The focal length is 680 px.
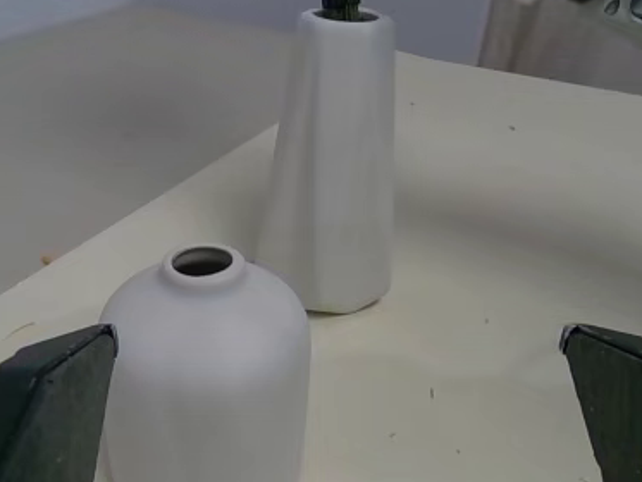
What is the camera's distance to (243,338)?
0.659 feet

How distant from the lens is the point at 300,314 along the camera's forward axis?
8.85 inches

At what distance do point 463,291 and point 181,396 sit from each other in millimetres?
223

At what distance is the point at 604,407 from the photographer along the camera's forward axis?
9.4 centimetres

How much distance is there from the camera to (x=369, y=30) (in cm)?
29.9

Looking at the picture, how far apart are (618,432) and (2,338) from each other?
0.298 m

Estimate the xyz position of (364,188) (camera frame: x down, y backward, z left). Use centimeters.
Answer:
(-2.4, -32.8, -2.0)

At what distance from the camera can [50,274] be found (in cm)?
36.7

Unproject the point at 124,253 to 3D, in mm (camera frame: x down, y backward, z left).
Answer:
(8, -391, 115)

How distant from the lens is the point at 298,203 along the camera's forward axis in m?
0.325

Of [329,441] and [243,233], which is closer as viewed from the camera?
[329,441]

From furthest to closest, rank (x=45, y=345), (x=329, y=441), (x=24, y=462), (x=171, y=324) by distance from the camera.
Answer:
(x=329, y=441), (x=171, y=324), (x=45, y=345), (x=24, y=462)

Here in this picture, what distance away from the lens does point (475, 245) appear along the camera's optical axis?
42.8 centimetres

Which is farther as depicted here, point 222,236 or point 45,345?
point 222,236

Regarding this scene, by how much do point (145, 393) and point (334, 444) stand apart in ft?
0.341

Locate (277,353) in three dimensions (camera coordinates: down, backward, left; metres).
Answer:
(0.035, -0.209, 0.014)

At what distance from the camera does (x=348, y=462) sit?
26.6 centimetres

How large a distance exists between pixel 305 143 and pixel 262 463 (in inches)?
6.02

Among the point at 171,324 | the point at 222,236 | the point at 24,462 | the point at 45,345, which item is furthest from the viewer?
the point at 222,236

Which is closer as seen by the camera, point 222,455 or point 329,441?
point 222,455

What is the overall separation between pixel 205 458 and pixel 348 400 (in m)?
0.105

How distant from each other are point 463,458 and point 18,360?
0.750 ft

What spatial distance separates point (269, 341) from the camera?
0.677 ft
